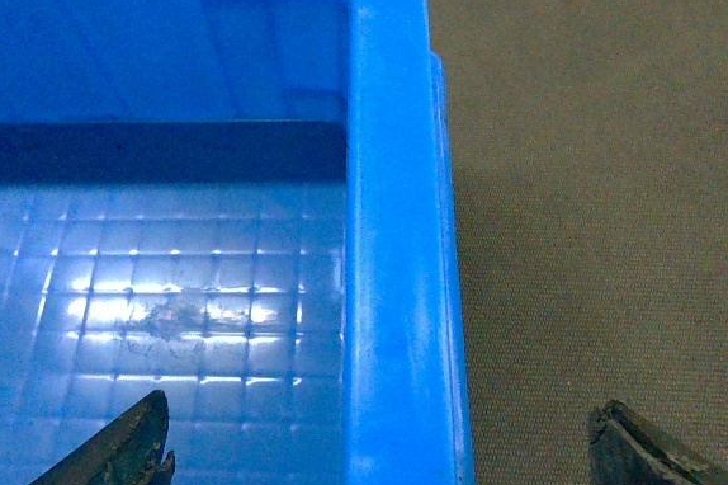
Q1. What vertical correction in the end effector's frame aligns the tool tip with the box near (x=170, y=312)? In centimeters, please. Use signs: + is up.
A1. -6.6

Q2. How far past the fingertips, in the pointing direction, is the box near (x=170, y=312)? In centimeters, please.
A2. 13.4

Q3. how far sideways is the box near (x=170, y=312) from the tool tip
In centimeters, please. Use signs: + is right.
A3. -9.1

